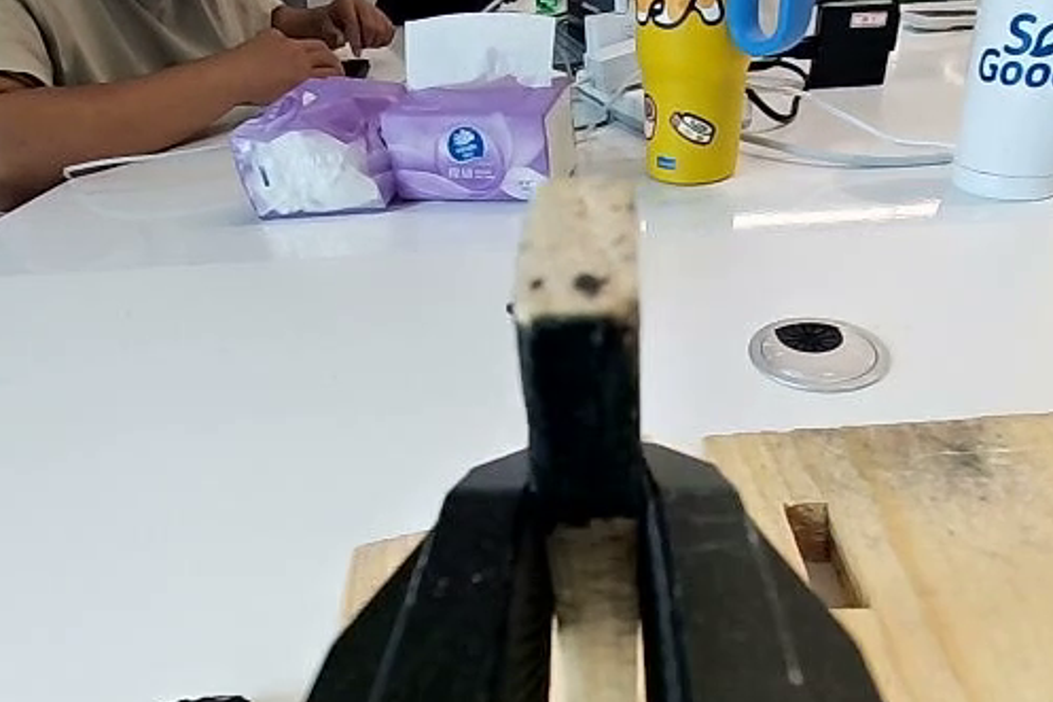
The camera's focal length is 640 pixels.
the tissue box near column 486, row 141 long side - 13.4 cm.
